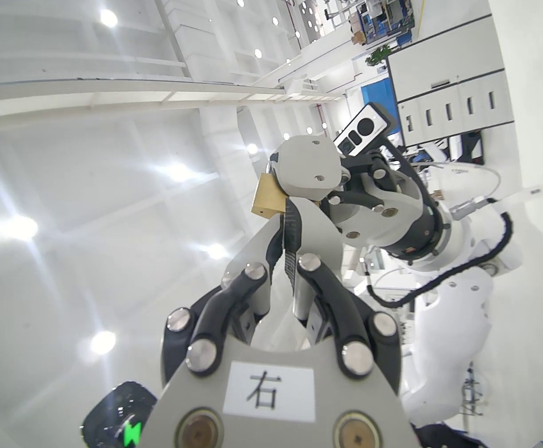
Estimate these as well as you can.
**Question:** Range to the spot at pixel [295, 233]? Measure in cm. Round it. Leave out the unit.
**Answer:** 11

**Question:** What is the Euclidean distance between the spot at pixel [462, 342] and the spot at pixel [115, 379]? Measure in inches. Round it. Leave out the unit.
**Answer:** 128

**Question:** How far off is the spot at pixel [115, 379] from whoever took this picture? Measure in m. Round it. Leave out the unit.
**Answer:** 2.27

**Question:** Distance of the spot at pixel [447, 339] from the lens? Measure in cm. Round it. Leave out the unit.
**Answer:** 30

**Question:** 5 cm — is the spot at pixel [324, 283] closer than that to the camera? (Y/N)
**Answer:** N

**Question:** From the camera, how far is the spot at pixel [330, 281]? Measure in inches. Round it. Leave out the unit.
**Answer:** 4

